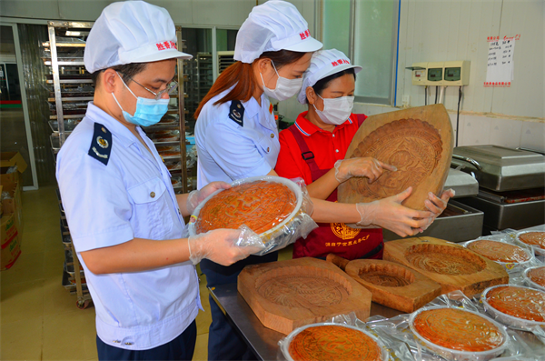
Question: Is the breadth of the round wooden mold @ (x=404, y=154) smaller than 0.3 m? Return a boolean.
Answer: false

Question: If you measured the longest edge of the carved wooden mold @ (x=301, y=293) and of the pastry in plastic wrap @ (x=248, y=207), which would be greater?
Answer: the carved wooden mold

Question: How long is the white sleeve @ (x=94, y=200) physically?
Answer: approx. 0.27 m

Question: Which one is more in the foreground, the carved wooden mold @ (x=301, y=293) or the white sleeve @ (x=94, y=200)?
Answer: the white sleeve

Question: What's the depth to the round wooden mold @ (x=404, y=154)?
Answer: approx. 1.75 m

